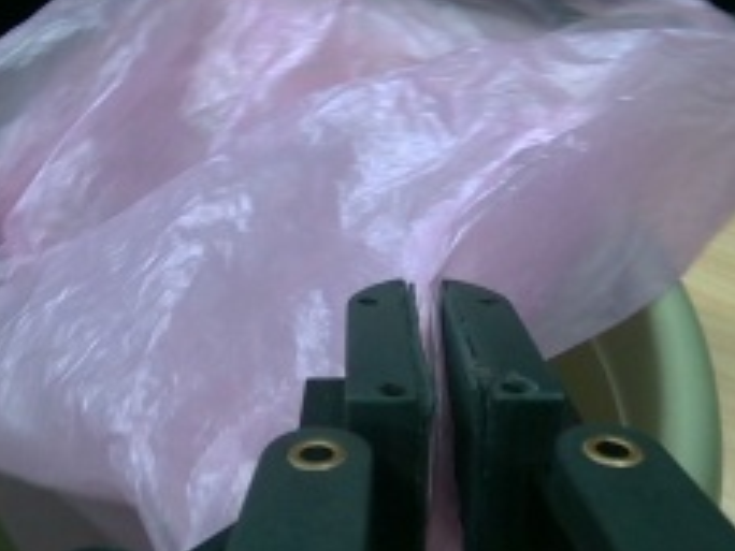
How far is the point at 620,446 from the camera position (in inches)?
2.71

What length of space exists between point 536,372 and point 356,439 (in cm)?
2.2

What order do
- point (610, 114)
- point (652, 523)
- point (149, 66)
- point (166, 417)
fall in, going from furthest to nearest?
1. point (149, 66)
2. point (610, 114)
3. point (166, 417)
4. point (652, 523)

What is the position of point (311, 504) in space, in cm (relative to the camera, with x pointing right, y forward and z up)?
(-0.5, 6.0, -2.0)

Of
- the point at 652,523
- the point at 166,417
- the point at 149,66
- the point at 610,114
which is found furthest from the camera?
the point at 149,66

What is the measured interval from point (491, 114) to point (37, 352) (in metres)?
0.103

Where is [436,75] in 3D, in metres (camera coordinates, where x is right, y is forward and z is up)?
(0.016, 0.163, 0.046)

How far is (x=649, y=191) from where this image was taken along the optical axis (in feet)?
0.428

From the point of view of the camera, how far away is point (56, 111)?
0.170 meters

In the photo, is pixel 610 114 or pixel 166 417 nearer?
pixel 166 417

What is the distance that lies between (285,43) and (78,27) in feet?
0.168

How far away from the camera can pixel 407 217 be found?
0.134 m

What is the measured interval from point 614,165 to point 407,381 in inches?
2.90

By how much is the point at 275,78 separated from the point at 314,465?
0.131 m

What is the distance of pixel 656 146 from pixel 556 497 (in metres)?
0.087

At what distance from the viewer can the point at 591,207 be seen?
0.128 metres

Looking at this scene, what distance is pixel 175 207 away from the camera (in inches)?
5.94

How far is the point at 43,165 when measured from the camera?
0.169 metres

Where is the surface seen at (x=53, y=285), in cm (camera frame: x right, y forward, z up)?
(-6.7, 14.9, -0.2)

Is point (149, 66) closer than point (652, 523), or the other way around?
point (652, 523)

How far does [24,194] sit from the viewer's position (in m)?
0.168

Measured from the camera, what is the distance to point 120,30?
0.571 feet

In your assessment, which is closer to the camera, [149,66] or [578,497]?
[578,497]
